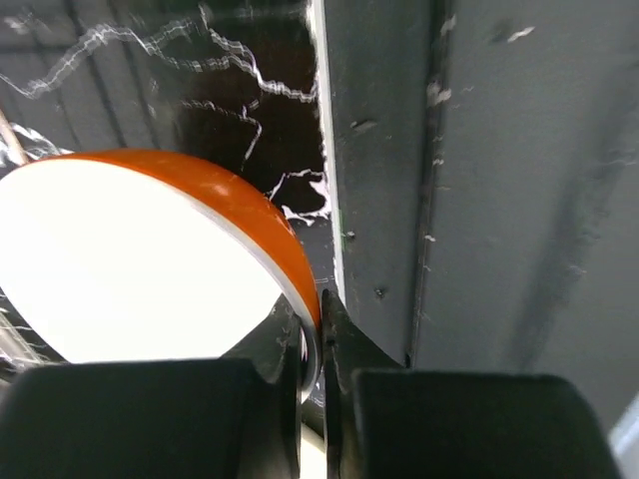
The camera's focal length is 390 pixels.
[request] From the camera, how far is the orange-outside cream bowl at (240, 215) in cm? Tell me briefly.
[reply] Roughly 10.4 cm from the viewpoint.
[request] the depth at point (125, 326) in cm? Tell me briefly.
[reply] Estimated at 15.3 cm.
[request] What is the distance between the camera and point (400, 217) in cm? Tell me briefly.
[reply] Somewhere near 17.5 cm.
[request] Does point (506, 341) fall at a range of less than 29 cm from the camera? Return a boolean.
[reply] True
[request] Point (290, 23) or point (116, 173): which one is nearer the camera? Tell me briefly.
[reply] Point (116, 173) is closer to the camera.
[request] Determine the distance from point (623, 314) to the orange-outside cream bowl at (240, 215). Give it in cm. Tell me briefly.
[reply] Somewhere around 17.7 cm.
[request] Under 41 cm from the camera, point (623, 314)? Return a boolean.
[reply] True
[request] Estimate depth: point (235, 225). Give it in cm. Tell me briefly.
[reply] About 9.9 cm from the camera.
